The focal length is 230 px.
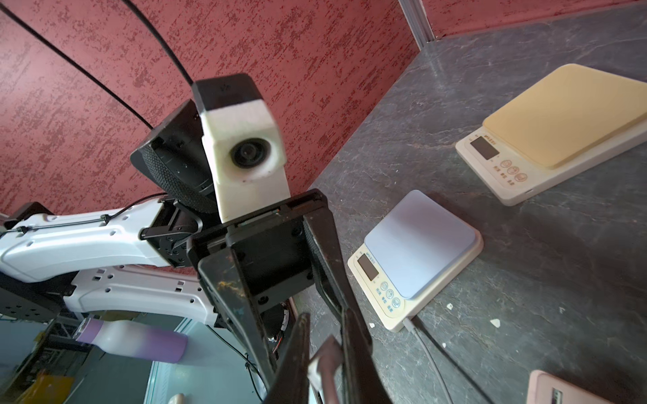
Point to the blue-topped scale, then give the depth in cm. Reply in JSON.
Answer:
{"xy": [420, 244], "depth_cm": 32.7}

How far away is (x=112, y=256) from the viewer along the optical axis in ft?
0.80

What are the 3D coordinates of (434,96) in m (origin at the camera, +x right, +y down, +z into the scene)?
(0.265, -0.218, 0.521)

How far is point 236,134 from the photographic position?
10.1 cm

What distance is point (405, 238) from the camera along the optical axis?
13.76 inches

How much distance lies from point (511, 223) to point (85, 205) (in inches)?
32.56

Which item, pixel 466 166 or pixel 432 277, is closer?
pixel 432 277

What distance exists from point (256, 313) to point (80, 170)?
631mm

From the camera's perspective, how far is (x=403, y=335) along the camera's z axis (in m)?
0.31

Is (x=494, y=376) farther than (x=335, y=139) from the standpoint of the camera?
No

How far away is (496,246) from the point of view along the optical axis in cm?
29.5

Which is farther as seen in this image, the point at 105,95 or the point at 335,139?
the point at 335,139

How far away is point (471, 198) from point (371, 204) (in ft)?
0.60

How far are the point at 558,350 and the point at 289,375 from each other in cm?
30.0

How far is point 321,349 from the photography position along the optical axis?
7.6cm

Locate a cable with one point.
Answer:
(410, 324)

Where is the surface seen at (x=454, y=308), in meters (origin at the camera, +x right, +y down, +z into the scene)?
(0.173, 0.133, 0.290)

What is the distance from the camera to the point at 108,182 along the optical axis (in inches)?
20.66

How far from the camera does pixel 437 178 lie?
0.41 meters
